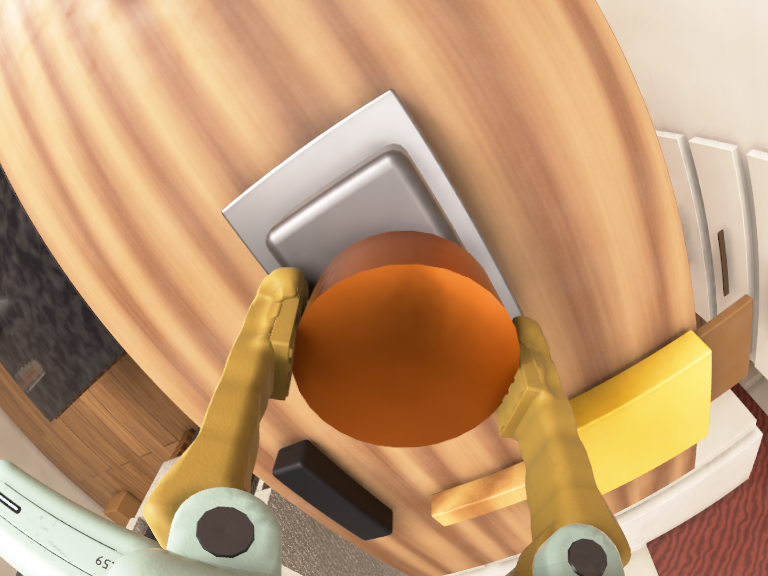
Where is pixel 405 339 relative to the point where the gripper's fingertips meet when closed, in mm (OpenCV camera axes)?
(-1, -1, -32)

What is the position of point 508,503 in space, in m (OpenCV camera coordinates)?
(0.107, 0.184, 0.272)

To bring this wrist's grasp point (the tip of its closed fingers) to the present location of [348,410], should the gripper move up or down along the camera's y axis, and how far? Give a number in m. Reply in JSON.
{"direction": "down", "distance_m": 0.025}

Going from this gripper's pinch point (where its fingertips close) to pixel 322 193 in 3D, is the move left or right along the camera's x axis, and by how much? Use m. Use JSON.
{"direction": "left", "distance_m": 0.028}

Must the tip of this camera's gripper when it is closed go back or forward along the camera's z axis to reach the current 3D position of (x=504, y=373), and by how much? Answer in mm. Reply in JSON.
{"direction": "back", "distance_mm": 25}

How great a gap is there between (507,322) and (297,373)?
0.065 m

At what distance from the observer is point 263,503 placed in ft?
0.172

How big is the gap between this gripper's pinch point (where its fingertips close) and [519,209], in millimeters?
107

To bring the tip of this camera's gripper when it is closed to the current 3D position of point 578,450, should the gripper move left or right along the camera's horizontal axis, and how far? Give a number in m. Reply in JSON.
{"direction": "right", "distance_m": 0.042}

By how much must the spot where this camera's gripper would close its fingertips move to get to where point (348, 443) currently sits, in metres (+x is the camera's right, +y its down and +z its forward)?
(-0.035, 0.107, 0.141)

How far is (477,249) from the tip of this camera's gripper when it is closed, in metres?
0.062

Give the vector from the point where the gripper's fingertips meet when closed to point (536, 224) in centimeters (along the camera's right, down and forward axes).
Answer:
(7.9, -5.1, 6.2)

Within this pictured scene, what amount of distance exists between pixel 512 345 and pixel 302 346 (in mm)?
62

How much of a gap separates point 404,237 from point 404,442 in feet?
0.231

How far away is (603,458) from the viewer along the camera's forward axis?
0.240 meters

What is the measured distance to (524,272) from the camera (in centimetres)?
20.9

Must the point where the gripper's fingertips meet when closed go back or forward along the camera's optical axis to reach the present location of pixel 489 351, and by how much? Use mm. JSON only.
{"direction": "back", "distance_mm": 29}

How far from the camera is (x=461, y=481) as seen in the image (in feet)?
0.972

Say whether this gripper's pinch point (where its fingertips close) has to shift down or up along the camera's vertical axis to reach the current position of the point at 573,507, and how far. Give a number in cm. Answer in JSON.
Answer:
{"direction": "down", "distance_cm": 3.2}

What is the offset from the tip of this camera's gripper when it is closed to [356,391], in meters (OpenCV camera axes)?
(-0.016, 0.017, -0.023)
